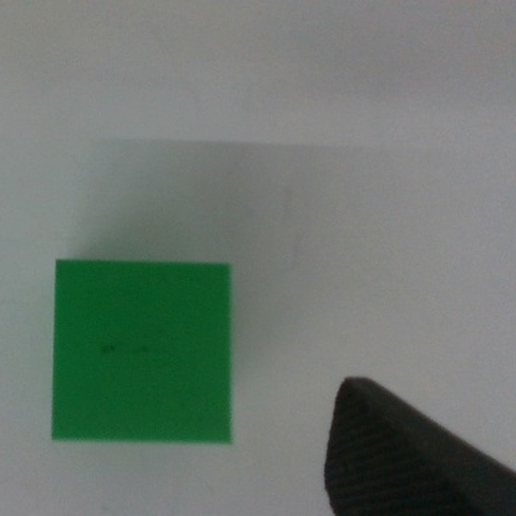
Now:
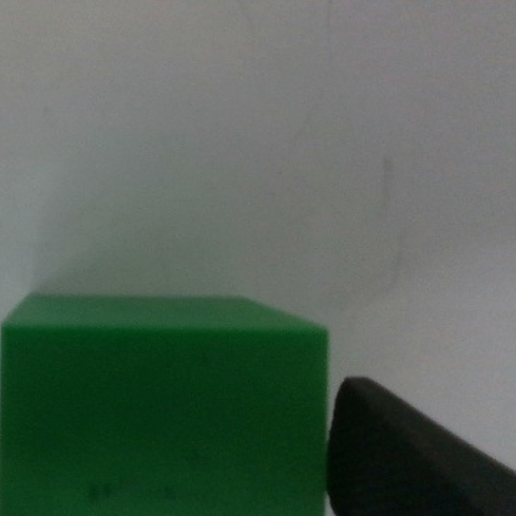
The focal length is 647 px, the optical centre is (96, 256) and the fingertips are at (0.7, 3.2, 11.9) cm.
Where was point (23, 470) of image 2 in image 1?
[67, 337]
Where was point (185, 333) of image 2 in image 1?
[157, 268]
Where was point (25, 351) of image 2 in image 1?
[69, 272]
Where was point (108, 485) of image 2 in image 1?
[112, 345]
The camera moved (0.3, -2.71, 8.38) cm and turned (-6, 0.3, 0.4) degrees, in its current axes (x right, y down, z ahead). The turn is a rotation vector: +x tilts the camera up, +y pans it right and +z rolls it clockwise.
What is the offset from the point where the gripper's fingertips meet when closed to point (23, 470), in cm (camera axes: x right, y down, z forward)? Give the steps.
Same point in image 1: (67, 337)
Lens distortion: small
Corrected for the turn = (67, 337) rotated by (6, -0.3, -0.4) degrees = (64, 269)
Disparity in y = 269 - 470 = -201 px
Pixels from centre = 269 - 256 = 13 px
Depth = (focal length * move down - pixels from centre * move ahead) / disparity = (647 * (-2.71) - 13 * 8.38) / (-201) = (-1753.37 - 108.94) / (-201) = -1862.31 / (-201) = 9.3 cm
Right of the camera = (x - centre x) * depth / focal length = (23 - 96) * 9.3 / 647 = -1.0 cm
Down from the camera = (y - centre y) * depth / focal length = (470 - 256) * 9.3 / 647 = 3.1 cm
From the fingertips = (right, down, depth) - fingertips = (-1.0, 3.1, 9.3) - (0.7, 3.2, 11.9) = (-1.7, -0.1, -2.6) cm
Between the fingers? yes
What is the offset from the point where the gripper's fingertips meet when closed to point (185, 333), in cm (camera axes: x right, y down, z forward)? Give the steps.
Same point in image 1: (157, 268)
Lens distortion: small
Corrected for the turn = (157, 268) rotated by (6, -0.3, -0.4) degrees = (154, 200)
Disparity in y = 200 - 333 = -133 px
Pixels from centre = 200 - 256 = -56 px
Depth = (focal length * move down - pixels from centre * move ahead) / disparity = (647 * (-2.71) - (-56) * 8.38) / (-133) = (-1753.37 - (-469.28)) / (-133) = -1284.09 / (-133) = 9.7 cm
Right of the camera = (x - centre x) * depth / focal length = (185 - 96) * 9.7 / 647 = 1.3 cm
Down from the camera = (y - centre y) * depth / focal length = (333 - 256) * 9.7 / 647 = 1.2 cm
From the fingertips = (right, down, depth) - fingertips = (1.3, 1.2, 9.7) - (0.7, 3.2, 11.9) = (0.6, -2.0, -2.2) cm
Between the fingers? no
